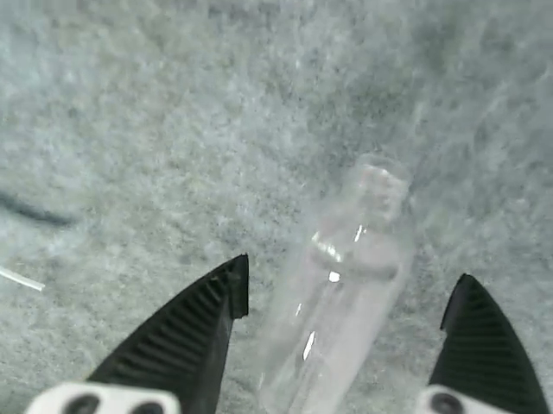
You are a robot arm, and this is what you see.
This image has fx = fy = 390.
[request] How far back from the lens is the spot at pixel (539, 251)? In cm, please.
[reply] 16.4 cm
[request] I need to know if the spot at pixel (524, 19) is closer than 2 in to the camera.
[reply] nope
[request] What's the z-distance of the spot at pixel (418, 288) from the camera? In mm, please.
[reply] 175 mm
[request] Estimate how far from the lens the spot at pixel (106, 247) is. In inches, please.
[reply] 6.7 in
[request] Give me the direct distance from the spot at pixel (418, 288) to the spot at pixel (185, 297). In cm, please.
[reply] 11.1 cm
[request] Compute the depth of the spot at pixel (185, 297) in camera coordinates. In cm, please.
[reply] 10.9 cm
